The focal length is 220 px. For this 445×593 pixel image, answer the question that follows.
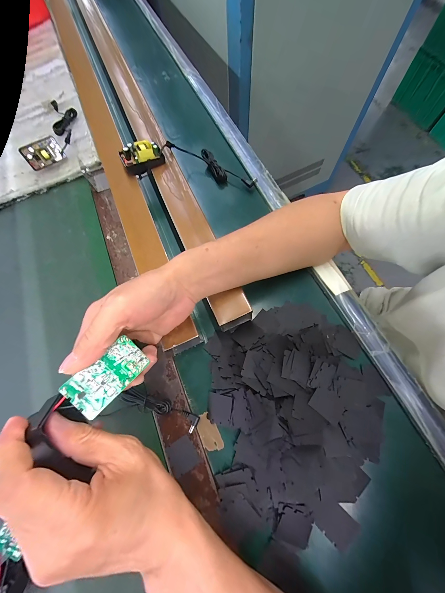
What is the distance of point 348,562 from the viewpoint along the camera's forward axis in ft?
0.78

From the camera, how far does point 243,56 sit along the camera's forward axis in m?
0.58

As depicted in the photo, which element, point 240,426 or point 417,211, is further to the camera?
point 240,426

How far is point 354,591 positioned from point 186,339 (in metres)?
0.31

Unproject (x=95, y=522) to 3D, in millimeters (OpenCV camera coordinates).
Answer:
(-76, 135, 130)

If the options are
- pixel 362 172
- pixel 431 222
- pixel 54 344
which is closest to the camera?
pixel 431 222

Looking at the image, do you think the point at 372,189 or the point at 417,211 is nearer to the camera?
the point at 417,211

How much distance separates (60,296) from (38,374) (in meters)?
0.12

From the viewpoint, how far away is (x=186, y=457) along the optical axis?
0.28 meters

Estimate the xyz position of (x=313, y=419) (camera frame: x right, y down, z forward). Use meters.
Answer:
(0.107, 0.144, 0.255)

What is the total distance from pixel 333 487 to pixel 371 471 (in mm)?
51

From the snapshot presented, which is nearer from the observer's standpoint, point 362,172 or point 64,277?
point 64,277

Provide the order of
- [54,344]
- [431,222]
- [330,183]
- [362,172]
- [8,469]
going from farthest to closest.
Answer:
[362,172], [330,183], [54,344], [431,222], [8,469]

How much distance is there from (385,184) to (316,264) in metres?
0.12

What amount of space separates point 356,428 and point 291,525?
0.431 ft

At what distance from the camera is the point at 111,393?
184 millimetres

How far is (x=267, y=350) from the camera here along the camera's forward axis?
295 millimetres

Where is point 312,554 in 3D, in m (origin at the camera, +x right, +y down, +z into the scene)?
(0.099, 0.285, 0.241)

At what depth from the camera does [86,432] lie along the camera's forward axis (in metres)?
0.17

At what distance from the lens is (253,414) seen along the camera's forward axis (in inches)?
10.47

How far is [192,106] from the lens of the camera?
1.767 ft

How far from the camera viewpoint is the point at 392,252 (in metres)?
0.28

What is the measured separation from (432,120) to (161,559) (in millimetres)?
2516
